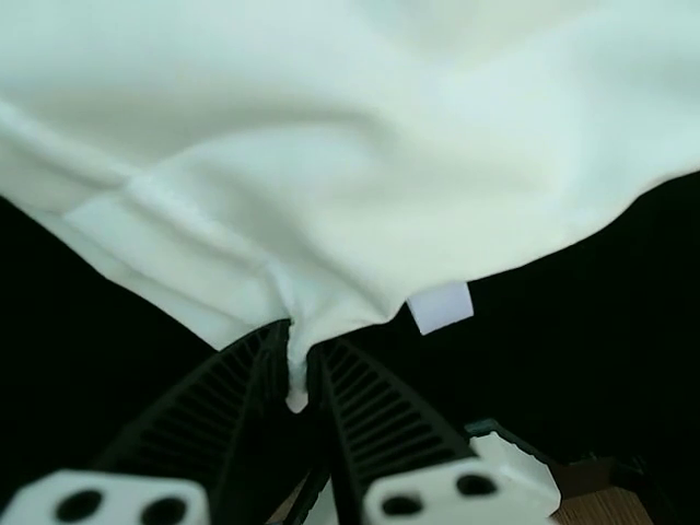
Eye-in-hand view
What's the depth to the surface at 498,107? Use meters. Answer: Approximately 0.134 meters
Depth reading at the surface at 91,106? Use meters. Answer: Approximately 0.124 meters
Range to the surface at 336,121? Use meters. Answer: Approximately 0.129 meters
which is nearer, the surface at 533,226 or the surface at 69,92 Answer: The surface at 69,92
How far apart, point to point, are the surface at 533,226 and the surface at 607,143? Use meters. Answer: Approximately 0.031 meters
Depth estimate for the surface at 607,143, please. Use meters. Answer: Approximately 0.141 meters
